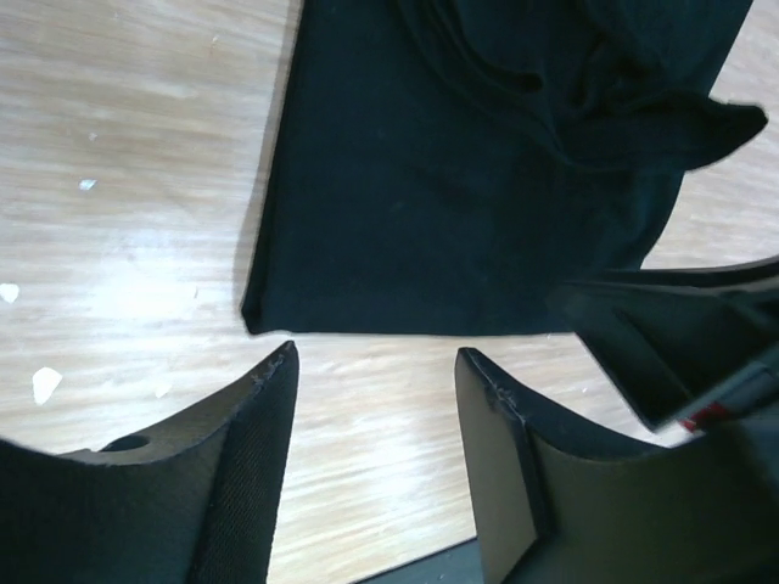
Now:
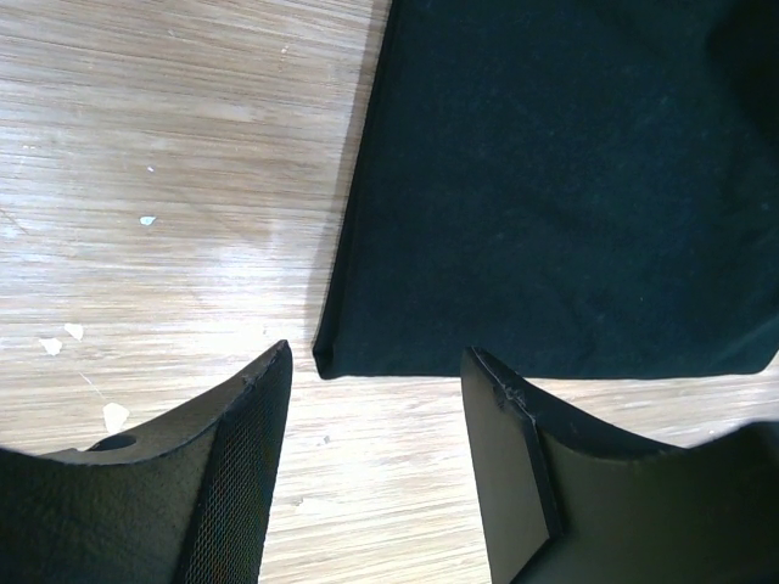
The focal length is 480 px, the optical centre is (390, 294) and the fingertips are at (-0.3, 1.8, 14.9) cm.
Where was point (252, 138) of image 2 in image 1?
[186, 113]
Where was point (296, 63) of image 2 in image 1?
[225, 51]
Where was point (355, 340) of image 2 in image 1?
[280, 299]
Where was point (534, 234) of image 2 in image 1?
[427, 204]
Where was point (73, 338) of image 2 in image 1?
[5, 300]
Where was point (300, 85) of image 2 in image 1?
[228, 70]
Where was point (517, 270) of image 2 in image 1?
[415, 236]
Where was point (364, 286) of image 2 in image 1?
[286, 249]
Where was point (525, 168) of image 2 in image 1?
[415, 148]
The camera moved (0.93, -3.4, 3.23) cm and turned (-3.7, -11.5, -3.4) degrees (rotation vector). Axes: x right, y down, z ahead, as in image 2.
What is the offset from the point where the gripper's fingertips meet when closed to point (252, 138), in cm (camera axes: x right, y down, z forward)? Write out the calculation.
Same point in image 1: (186, 113)
Lens distortion: small
With the camera's turn undone = (186, 113) rotated by (3.7, 11.5, 3.4) degrees = (300, 80)
Disparity in y = 80 − 138 = -58 px
Pixels from centre = 80 − 294 = -214 px
Depth = (focal length × move down − pixels from centre × move ahead) / disparity = (480 × (-3.4) − (-214) × 3.23) / (-58) = (-1632 − (-691.22)) / (-58) = -940.78 / (-58) = 16.2 cm
Right of the camera = (x − centre x) × depth / focal length = (252 − 390) × 16.2 / 480 = -4.7 cm
Down from the camera = (y − centre y) × depth / focal length = (138 − 294) × 16.2 / 480 = -5.3 cm
Offset = (right, down, depth) − fingertips = (-4.7, -5.3, 16.2) − (-0.3, 1.8, 14.9) = (-4.4, -7.1, 1.3) cm
If I closed now, would that point be between the fingertips? no
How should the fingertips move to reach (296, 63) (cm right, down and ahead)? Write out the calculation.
Same point in image 1: (225, 51)
Lens distortion: small
With the camera's turn undone = (225, 51) rotated by (3.7, 11.5, 3.4) degrees = (338, 16)
Disparity in y = 16 − 63 = -47 px
Pixels from centre = 16 − 294 = -278 px
Depth = (focal length × move down − pixels from centre × move ahead) / disparity = (480 × (-3.4) − (-278) × 3.23) / (-47) = (-1632 − (-897.94)) / (-47) = -734.06 / (-47) = 15.6 cm
Right of the camera = (x − centre x) × depth / focal length = (296 − 390) × 15.6 / 480 = -3.1 cm
Down from the camera = (y − centre y) × depth / focal length = (63 − 294) × 15.6 / 480 = -7.5 cm
Offset = (right, down, depth) − fingertips = (-3.1, -7.5, 15.6) − (-0.3, 1.8, 14.9) = (-2.8, -9.3, 0.7) cm
If I closed now, would that point be between the fingertips? no
